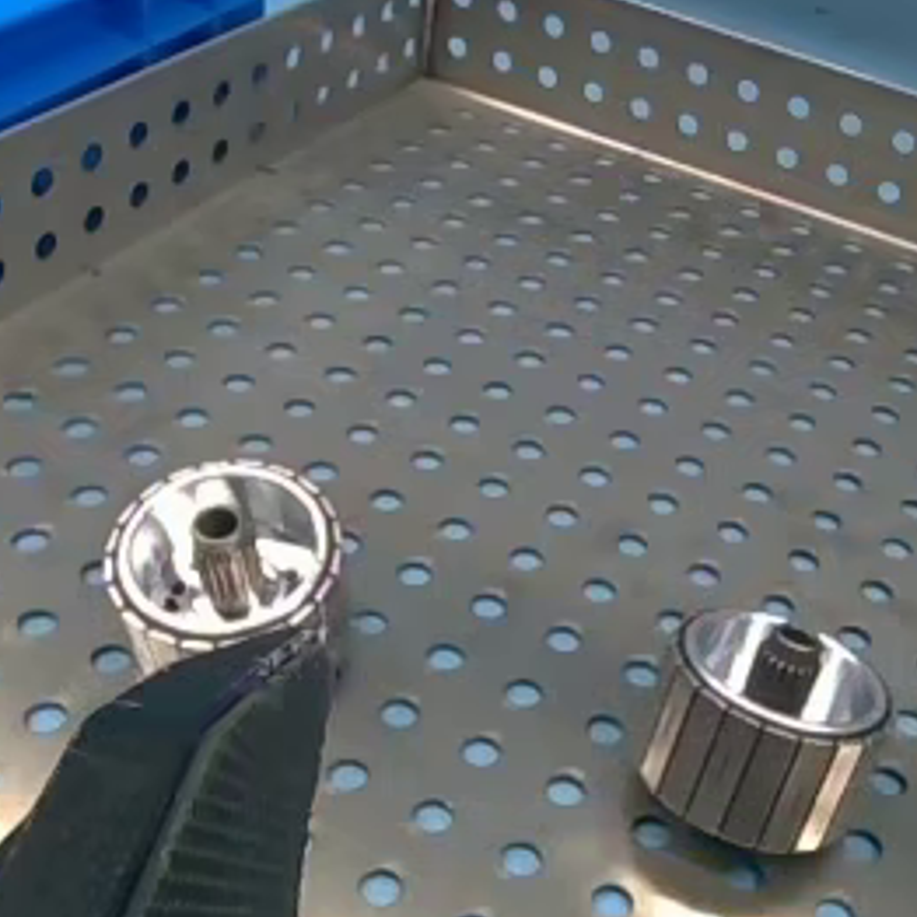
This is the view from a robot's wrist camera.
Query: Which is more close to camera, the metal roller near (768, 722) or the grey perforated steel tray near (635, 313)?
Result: Pretty sure it's the metal roller.
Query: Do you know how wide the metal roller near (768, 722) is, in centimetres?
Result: Maybe 3.3 centimetres.
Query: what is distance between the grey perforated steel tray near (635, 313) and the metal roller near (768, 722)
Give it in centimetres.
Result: 17.1 centimetres or so.
